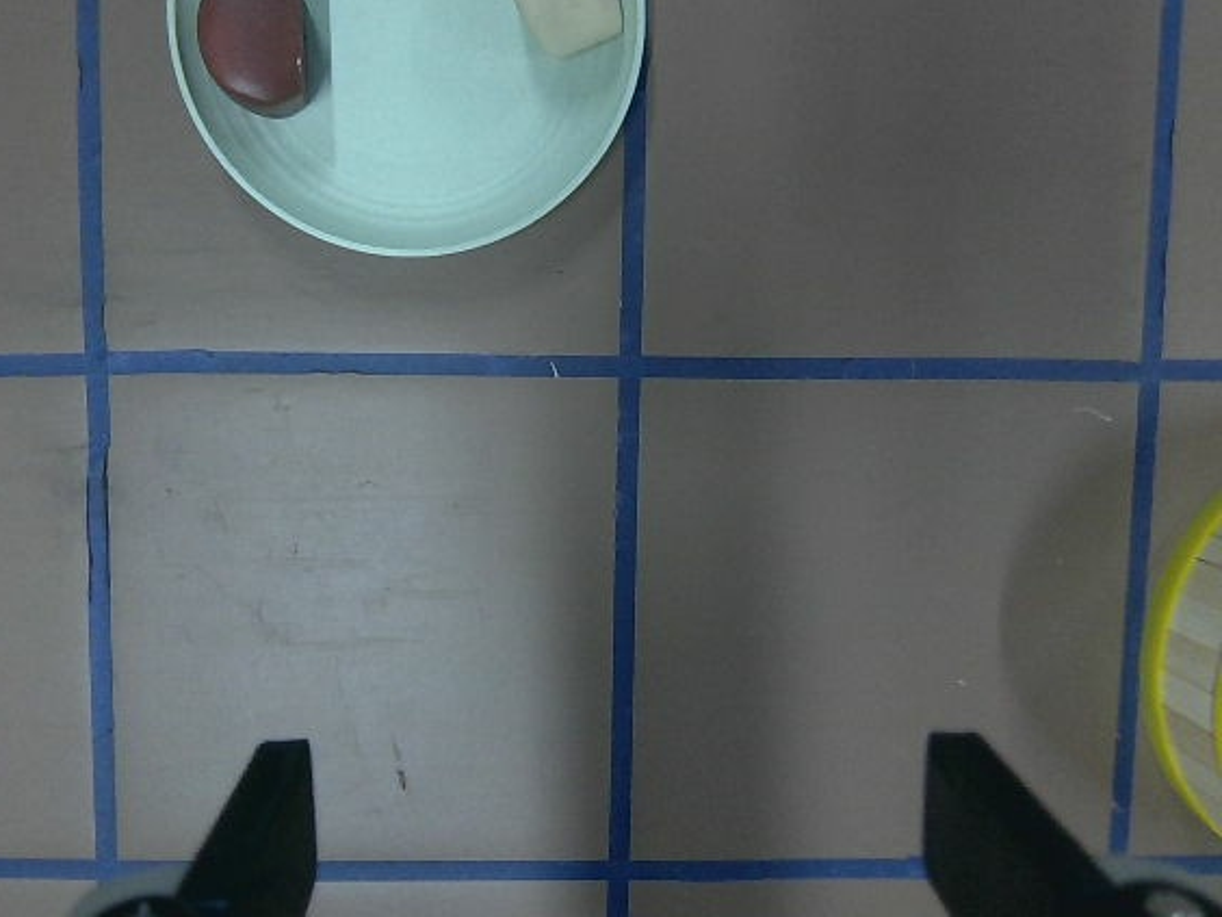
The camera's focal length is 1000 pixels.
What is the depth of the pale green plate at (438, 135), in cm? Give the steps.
Actual span ~ 19.4 cm
Edges: (174, 66), (640, 66)
Apparent span = 640 - 174 = 466 px
Depth = focal length * actual span / apparent span = 1000 * 19.4 / 466 = 41.6 cm
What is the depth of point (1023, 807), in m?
0.122
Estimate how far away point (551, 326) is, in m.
0.451
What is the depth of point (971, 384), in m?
0.458
